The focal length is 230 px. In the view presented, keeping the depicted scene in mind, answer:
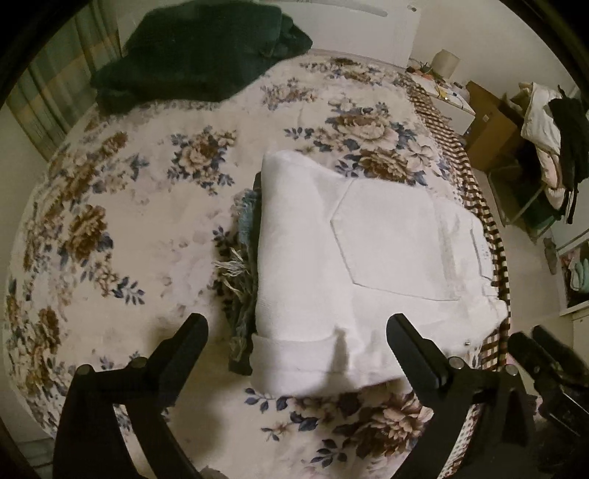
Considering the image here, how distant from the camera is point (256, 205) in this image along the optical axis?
0.717 ft

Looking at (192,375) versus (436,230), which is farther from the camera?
(192,375)

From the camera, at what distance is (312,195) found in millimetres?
199

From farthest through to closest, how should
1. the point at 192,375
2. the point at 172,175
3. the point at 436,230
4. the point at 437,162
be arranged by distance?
the point at 437,162, the point at 172,175, the point at 192,375, the point at 436,230

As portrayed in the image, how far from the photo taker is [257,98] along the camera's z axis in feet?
1.925

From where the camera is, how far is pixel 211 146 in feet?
1.589

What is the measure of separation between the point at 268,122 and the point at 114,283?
543mm

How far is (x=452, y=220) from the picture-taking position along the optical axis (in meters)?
0.216

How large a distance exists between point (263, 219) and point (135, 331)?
0.341m

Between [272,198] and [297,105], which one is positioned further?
[297,105]

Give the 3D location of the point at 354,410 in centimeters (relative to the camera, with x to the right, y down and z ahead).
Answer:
(9.6, 27.0, 29.6)

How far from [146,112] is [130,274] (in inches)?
23.03

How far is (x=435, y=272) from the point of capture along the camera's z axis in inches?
7.43

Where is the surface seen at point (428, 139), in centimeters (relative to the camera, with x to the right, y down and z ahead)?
(43.4, -36.0, 58.1)

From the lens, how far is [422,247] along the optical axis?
198mm

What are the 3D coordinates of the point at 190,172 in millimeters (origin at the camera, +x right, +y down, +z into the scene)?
(-241, -175, 449)

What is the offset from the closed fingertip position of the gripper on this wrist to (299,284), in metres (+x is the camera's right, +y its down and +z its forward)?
(0.002, -0.010, 0.023)

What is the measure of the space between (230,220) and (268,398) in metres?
0.323

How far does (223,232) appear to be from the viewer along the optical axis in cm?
39.9

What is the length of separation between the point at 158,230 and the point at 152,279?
10.1 centimetres

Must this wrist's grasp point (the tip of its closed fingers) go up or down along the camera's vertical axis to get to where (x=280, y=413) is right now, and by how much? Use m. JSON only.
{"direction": "down", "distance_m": 0.229}

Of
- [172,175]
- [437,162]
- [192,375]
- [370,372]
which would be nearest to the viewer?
[370,372]

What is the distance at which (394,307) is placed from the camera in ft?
0.562

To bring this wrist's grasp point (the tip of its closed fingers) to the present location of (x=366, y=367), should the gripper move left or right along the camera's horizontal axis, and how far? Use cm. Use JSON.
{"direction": "right", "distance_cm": 5.2}

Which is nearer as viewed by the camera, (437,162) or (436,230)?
(436,230)

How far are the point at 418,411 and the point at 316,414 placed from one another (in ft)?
0.659

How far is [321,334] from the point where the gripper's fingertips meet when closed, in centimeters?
3.0
